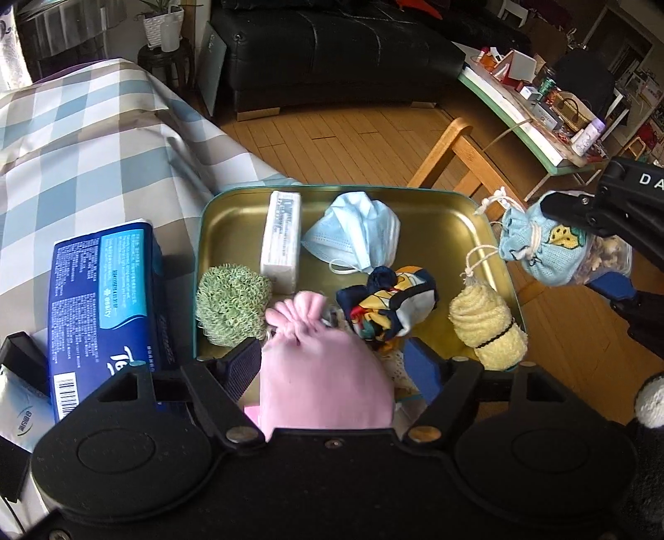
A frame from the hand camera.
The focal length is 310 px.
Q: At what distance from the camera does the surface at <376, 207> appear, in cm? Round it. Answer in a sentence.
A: Looking through the camera, the surface at <376, 207> is about 30 centimeters away.
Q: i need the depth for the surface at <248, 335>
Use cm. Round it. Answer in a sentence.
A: Relative to the camera, the surface at <248, 335> sits at a depth of 21 centimeters.
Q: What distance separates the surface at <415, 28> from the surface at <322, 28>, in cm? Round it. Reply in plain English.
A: Straight-line distance, the surface at <415, 28> to the surface at <322, 28>: 52 centimeters.
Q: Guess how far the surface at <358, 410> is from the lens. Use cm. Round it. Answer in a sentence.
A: The camera sees the surface at <358, 410> at a depth of 17 centimeters.
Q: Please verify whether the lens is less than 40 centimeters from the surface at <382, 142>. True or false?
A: False
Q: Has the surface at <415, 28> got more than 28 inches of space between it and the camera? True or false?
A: True
